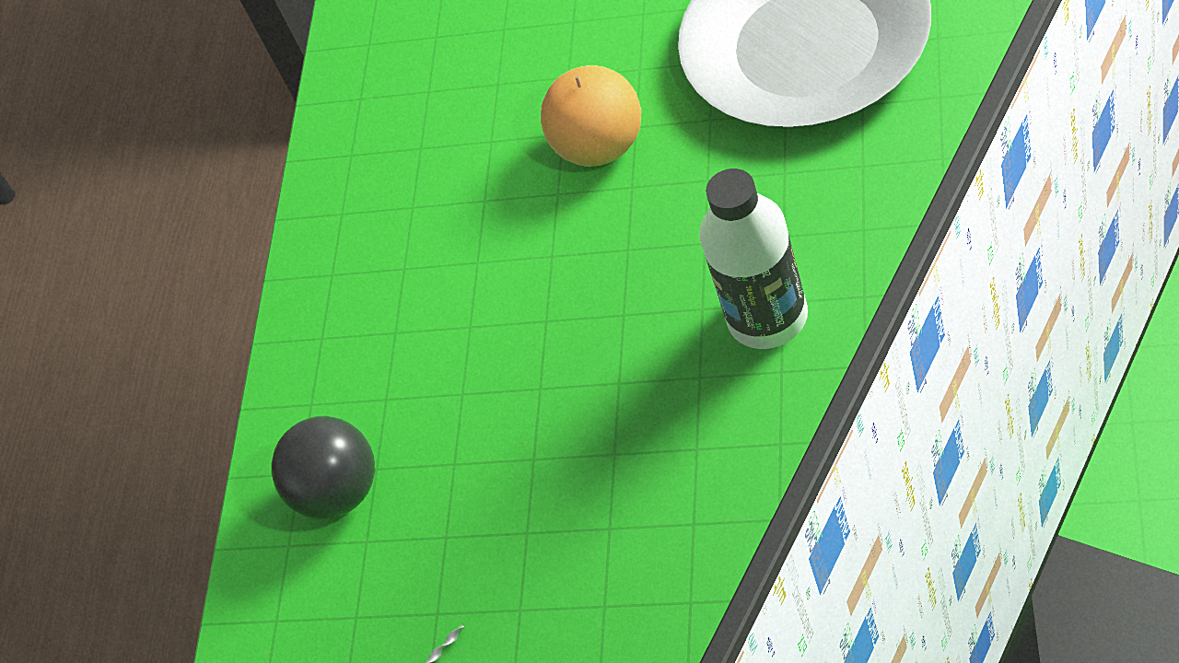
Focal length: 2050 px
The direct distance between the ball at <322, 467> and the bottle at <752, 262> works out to 0.30 m.
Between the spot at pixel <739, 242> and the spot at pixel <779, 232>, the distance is 0.03 m.
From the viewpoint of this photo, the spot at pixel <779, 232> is 1.26 m away.
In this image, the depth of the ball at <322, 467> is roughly 1.29 m.
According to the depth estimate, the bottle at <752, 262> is 1.26 m from the camera.
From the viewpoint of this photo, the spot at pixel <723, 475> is 1.29 m away.
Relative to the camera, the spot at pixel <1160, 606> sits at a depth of 1.17 m.
